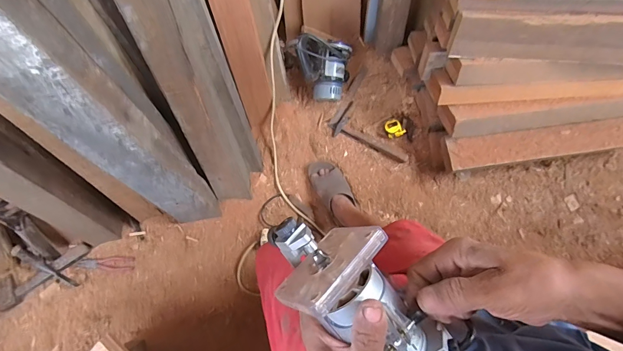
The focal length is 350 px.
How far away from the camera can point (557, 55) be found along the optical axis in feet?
3.33

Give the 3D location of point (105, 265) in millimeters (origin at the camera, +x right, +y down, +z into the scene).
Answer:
(-726, 317, 1221)

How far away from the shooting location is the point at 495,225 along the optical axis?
4.111 feet

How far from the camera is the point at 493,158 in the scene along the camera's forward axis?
1.16m

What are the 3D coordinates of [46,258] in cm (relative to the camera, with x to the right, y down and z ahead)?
(-92.4, 28.9, 120.7)

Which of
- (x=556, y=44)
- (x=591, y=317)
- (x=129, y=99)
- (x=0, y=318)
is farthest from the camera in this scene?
(x=0, y=318)

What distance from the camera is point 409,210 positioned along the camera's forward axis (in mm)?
1243

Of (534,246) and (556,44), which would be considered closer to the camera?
(556,44)

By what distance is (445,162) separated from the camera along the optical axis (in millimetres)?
1196

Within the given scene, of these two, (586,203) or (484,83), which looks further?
(586,203)

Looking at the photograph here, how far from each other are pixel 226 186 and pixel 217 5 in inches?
21.94

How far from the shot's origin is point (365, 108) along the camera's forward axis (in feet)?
4.37

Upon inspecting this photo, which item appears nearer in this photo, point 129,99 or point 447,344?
point 447,344

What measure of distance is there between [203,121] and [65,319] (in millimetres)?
851

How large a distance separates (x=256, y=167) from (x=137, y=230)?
483mm

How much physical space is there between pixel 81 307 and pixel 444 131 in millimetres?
1381

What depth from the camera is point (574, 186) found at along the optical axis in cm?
126.3

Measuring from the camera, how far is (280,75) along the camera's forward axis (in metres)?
1.21

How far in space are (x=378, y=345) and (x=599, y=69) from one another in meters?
1.22

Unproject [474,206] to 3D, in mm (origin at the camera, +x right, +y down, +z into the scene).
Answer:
(589, 112, 1257)

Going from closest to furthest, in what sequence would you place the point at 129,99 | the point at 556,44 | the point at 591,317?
the point at 591,317, the point at 129,99, the point at 556,44

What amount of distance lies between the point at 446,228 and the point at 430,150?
0.927ft

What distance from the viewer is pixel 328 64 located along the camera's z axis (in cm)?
124.7
